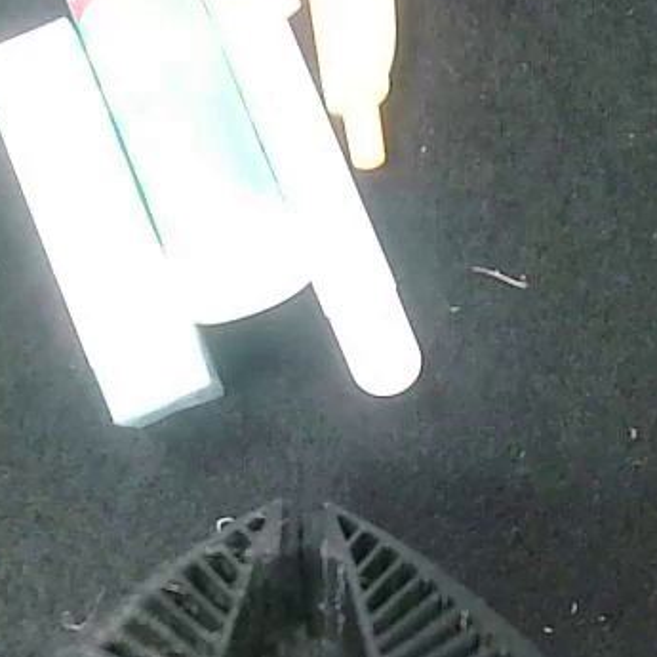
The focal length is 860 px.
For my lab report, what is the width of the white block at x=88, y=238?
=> 18 millimeters.
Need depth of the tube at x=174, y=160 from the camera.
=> 151 millimeters.
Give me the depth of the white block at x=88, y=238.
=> 151 millimeters.
